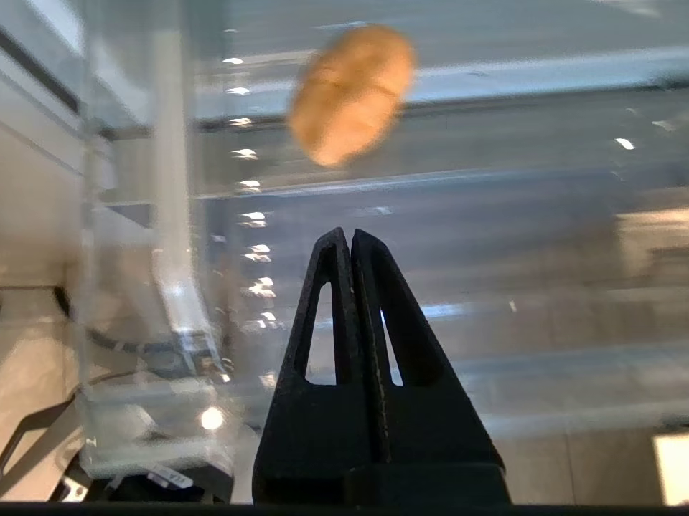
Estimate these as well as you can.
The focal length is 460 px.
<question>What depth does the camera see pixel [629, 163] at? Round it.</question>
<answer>40 cm</answer>
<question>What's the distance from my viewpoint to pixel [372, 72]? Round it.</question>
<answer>30 cm</answer>
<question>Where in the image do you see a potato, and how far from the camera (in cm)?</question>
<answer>[351, 94], 31 cm</answer>
